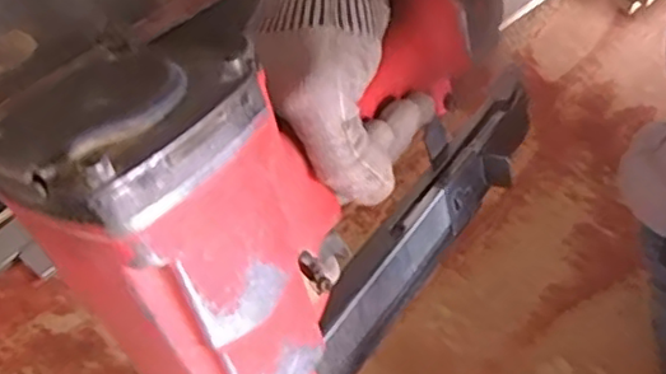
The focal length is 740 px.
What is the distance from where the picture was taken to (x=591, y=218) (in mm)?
560

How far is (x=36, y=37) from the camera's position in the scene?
2.182 feet

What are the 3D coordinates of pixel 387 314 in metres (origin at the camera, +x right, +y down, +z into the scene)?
(0.034, 0.078, 0.452)

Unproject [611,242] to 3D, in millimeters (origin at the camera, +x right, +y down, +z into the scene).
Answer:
(211, 42, 548)

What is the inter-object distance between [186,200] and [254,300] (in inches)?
2.34

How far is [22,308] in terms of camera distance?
0.520m

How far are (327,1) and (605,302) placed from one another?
1.039 ft

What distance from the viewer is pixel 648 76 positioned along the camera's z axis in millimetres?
646

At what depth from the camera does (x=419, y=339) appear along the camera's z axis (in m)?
0.498

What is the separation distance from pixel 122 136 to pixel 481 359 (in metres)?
0.330

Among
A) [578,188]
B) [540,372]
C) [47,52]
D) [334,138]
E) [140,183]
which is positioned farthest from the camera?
[47,52]

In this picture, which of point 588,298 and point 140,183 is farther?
point 588,298

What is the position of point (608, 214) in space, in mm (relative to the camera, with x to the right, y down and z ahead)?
(213, 21, 562)

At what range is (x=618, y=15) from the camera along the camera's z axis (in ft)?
2.311

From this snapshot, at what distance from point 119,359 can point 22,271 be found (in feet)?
0.333

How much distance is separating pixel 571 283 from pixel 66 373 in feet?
1.150

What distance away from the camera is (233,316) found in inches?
11.00

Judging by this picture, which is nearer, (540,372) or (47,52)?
(540,372)

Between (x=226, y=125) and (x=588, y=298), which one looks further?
(x=588, y=298)

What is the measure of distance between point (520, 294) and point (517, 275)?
0.016 meters

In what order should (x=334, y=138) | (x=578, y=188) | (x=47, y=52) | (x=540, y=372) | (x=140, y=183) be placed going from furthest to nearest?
(x=47, y=52) → (x=578, y=188) → (x=540, y=372) → (x=334, y=138) → (x=140, y=183)

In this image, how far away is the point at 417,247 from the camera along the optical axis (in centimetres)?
45.2

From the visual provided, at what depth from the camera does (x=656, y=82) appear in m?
0.639
